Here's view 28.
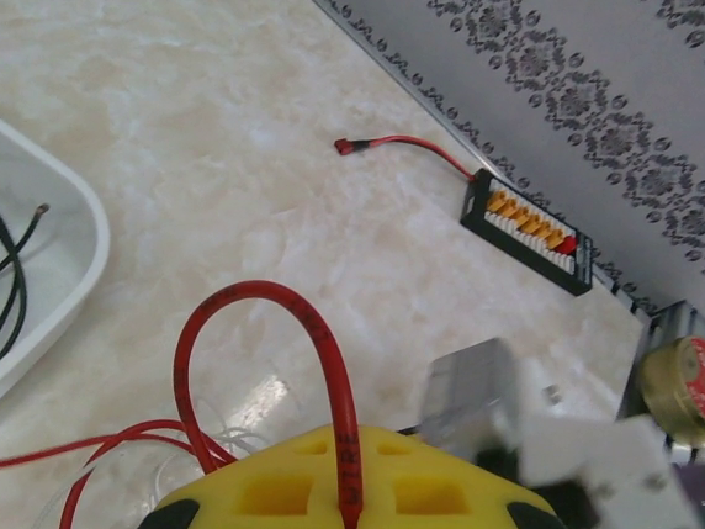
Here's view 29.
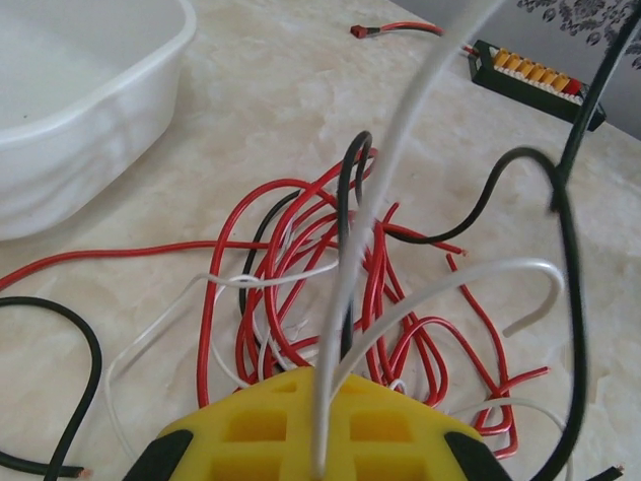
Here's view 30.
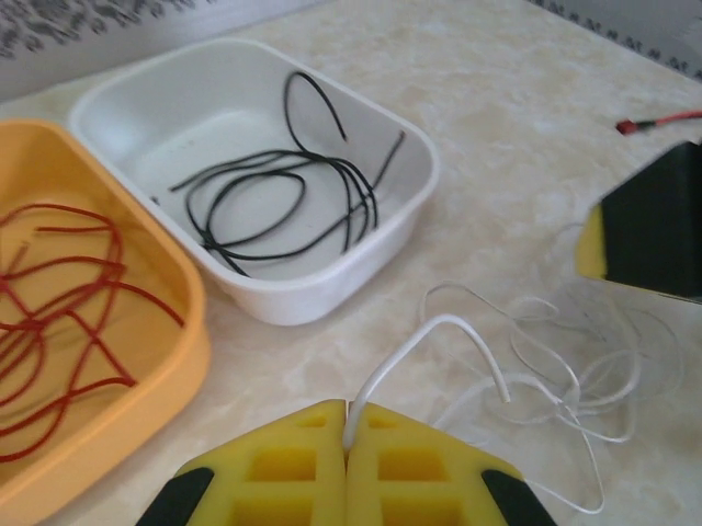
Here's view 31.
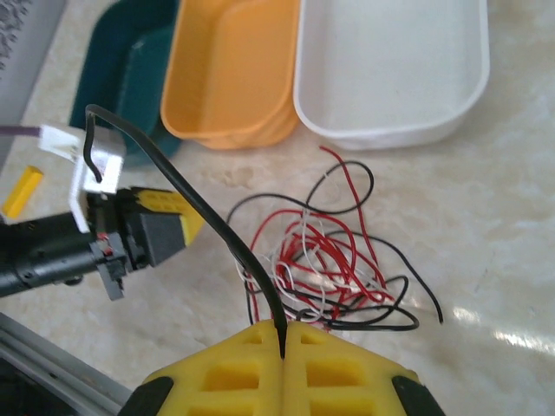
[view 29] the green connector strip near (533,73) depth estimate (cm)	41
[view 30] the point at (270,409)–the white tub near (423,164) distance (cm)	17
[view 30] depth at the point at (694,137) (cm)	38
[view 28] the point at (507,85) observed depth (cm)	53
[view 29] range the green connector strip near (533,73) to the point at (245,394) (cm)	46
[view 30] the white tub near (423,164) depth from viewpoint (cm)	27
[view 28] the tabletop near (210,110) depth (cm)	38
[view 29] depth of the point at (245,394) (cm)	8
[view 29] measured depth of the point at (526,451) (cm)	18
